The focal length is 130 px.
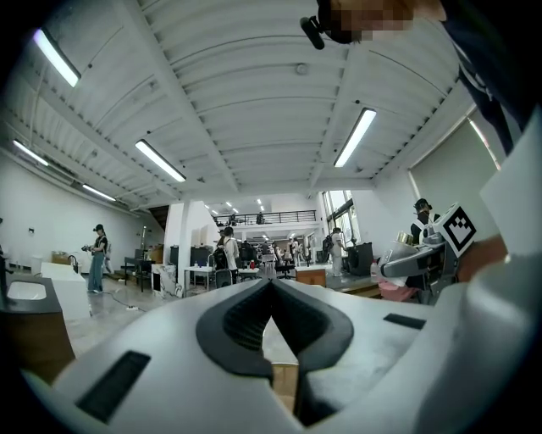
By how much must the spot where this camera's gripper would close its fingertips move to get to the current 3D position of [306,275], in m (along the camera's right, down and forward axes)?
(0.741, 1.172, 2.302)

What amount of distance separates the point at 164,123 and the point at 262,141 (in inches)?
62.78

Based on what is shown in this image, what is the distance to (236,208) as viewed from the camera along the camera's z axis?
6.236m

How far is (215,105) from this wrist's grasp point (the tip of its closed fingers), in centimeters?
201.3

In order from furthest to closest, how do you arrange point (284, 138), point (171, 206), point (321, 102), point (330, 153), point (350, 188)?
1. point (171, 206)
2. point (350, 188)
3. point (330, 153)
4. point (284, 138)
5. point (321, 102)

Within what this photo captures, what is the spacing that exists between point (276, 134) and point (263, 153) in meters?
0.503

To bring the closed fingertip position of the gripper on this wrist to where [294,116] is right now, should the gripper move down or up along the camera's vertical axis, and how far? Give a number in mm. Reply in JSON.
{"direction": "up", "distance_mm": 1460}

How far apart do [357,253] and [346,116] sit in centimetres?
327.3

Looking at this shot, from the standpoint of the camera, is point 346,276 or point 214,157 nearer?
point 214,157

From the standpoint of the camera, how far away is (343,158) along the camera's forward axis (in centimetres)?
189.4

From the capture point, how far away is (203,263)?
10.028ft

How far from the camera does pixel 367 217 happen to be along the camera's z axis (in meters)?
3.628

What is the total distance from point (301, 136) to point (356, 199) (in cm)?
352.9

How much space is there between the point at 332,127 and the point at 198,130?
1945 millimetres

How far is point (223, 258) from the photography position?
228.7 cm

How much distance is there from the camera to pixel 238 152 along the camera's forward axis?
7.183ft

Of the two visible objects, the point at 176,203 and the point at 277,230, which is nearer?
the point at 176,203

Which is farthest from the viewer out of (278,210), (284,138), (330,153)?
(278,210)

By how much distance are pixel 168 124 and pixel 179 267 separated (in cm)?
320.9

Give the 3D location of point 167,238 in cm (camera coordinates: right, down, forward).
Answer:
(-318.8, 71.0, 334.0)

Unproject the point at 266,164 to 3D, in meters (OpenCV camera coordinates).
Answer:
(-0.065, -1.081, 2.591)

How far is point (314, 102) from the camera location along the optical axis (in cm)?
129.8

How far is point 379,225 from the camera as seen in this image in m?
3.071

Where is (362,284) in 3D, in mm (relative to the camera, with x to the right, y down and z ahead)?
(2166, 1604, 2393)

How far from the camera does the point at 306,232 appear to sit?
20.123 ft

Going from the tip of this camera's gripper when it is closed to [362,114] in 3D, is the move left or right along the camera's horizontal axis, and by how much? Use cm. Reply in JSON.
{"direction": "right", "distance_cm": 110.1}

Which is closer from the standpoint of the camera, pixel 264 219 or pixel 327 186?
pixel 327 186
